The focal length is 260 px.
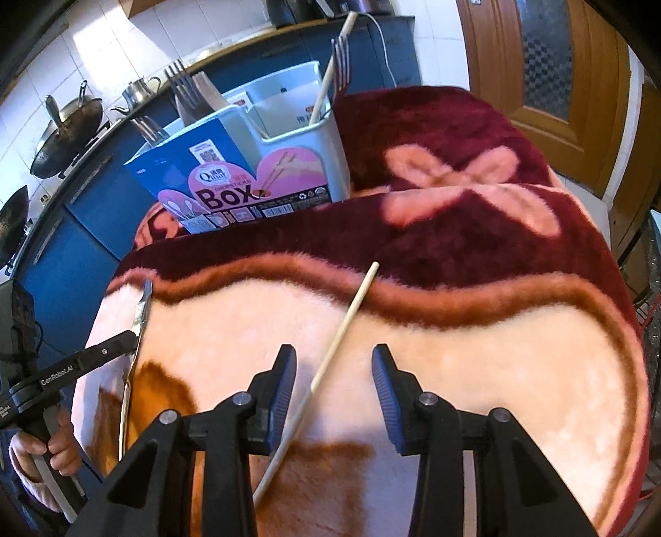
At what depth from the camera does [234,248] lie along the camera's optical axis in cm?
20.7

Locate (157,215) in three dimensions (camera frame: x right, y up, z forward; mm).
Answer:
(-271, 88, 328)

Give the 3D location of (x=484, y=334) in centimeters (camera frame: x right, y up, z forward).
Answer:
(7.9, -3.2, 11.1)

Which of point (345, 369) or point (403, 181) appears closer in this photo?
point (345, 369)

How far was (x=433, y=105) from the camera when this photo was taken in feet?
0.93

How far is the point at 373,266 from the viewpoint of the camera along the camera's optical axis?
0.15m

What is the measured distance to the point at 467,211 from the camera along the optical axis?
15.8cm

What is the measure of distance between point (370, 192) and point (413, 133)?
9.8 centimetres

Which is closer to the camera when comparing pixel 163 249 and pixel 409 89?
pixel 163 249

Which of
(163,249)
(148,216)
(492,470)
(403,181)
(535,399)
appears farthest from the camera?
(148,216)

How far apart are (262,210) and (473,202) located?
172 millimetres

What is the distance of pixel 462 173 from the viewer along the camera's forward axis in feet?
0.68

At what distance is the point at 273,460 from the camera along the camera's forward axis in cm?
9.9

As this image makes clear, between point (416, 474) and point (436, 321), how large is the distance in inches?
3.09

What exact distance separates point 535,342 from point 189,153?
0.25m

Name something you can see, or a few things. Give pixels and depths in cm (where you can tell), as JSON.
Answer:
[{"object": "blanket", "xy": [455, 331], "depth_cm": 11.7}, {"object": "wooden chopstick", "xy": [339, 331], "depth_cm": 13.4}, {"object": "wooden door", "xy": [559, 61]}]

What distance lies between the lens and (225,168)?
16.8 cm

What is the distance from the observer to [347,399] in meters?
0.11
